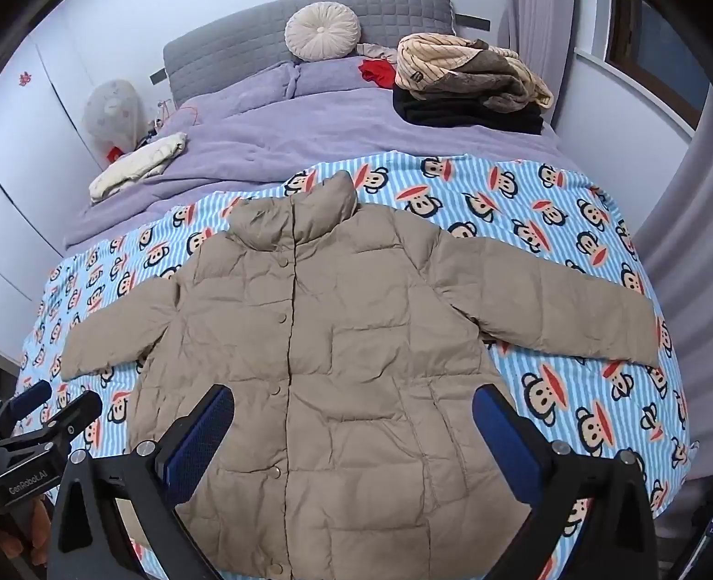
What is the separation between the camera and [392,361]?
329mm

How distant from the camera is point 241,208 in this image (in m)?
0.475

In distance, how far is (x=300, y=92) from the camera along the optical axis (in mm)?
1025

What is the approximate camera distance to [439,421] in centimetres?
28.0

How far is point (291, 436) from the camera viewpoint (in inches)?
11.42

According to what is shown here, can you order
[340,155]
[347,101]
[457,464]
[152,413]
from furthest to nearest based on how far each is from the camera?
[347,101] > [340,155] > [152,413] > [457,464]

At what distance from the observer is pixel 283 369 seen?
0.342 metres

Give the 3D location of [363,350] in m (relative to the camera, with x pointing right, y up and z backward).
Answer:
(0.009, -0.074, -0.340)

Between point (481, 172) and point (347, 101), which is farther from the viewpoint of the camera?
point (347, 101)

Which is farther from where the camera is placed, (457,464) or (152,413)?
(152,413)

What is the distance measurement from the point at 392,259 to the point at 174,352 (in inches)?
14.61

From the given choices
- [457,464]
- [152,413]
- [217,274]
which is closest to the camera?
[457,464]

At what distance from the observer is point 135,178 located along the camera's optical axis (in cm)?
69.8

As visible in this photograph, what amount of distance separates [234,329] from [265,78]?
1344mm

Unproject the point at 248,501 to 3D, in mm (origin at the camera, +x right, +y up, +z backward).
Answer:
(-124, -240, -239)

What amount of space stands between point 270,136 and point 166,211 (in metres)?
0.366

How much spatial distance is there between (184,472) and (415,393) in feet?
0.934

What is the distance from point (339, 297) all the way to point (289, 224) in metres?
0.157

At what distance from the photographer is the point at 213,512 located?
0.754 ft

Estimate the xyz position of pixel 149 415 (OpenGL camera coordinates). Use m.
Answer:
(-0.313, -0.185, -0.310)

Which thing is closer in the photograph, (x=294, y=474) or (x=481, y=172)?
(x=294, y=474)

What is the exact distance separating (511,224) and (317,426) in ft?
1.521

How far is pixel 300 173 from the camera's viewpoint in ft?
1.908
